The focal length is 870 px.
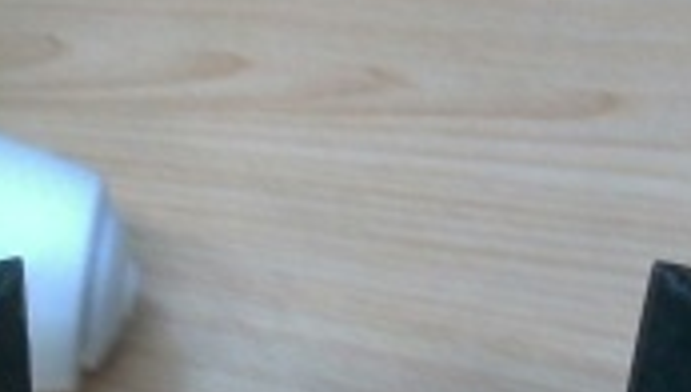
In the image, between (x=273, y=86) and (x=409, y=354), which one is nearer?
(x=409, y=354)

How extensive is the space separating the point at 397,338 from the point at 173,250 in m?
0.049

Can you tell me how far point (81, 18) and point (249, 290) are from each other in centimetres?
10.4

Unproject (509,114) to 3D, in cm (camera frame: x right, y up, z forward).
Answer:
(3.5, 1.7, 19.6)

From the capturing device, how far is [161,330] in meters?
0.160

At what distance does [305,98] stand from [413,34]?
0.108ft

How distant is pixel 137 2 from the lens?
0.762 feet

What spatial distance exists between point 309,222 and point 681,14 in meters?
0.104

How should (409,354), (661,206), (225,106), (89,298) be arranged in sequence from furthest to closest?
(225,106) → (661,206) → (409,354) → (89,298)

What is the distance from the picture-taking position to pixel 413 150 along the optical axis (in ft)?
0.623

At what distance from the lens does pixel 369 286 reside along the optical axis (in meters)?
0.166

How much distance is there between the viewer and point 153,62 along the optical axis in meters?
0.215

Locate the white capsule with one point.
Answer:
(5,242)

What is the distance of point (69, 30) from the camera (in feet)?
0.738

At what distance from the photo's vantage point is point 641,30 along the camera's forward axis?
213 millimetres

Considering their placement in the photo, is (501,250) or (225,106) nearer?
(501,250)

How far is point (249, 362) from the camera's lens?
155 mm

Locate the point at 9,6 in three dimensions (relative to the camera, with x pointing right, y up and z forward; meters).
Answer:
(-0.092, 0.052, 0.234)
